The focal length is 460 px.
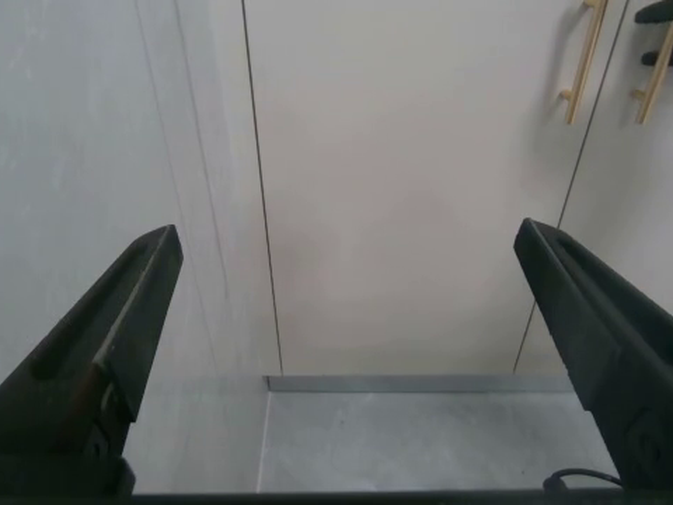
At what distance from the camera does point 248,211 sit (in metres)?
0.676

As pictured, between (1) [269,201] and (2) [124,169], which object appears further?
(1) [269,201]

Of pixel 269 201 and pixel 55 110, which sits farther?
pixel 269 201

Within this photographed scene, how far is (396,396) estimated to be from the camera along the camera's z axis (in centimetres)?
90.6

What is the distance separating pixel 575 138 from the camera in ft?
2.101

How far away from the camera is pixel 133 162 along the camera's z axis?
33.9 centimetres

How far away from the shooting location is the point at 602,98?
0.609 m

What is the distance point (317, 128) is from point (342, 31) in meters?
0.122

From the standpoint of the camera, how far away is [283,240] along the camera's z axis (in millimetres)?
711

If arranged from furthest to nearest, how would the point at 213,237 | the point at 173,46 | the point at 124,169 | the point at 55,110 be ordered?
the point at 213,237 → the point at 173,46 → the point at 124,169 → the point at 55,110

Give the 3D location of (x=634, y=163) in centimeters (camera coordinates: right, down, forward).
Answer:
(42.4, -12.7, 66.8)

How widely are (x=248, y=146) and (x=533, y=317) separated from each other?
0.581m

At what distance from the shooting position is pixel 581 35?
0.567m

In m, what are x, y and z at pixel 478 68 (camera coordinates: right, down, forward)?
(0.177, -0.231, 0.582)

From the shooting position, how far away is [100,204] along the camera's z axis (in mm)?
291

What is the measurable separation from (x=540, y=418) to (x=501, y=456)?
0.123m

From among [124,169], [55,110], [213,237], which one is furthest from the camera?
[213,237]

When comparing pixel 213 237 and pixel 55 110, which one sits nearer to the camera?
pixel 55 110

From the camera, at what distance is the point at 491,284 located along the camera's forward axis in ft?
2.565

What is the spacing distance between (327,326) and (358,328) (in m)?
0.056

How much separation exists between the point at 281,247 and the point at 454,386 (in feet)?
1.562

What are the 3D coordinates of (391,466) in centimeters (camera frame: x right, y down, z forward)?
(9.5, 37.0, 78.8)

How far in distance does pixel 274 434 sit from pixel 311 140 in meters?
0.533
